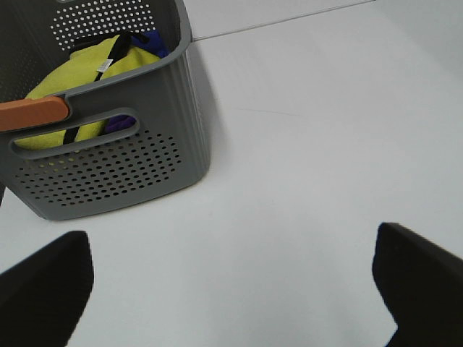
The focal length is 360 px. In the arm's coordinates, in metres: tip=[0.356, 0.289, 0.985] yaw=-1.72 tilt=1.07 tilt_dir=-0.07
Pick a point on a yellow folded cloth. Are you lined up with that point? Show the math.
Yellow folded cloth: at (87, 64)
Spot straight below the gripper: below the picture
Gap right in the picture ≈ -0.204 m
Gap up in the picture ≈ 0.344 m
Picture right, in the arm's axes = (cos(yaw), sin(yaw)) = (cos(-1.72), sin(-1.72)) = (-0.149, -0.989)
Picture up, in the arm's axes = (-sin(yaw), cos(yaw)) = (0.989, -0.149)
Move = gap right · picture right + gap up · picture up = -0.204 · (-0.149, -0.989) + 0.344 · (0.989, -0.149) = (0.371, 0.150) m
New position = tip + move = (0.356, 0.289) + (0.371, 0.150) = (0.727, 0.439) m
Length of the move = √(0.371² + 0.150²) = 0.400 m
Lined up (within 0.02 m)? 0.400 ≥ 0.02, so no
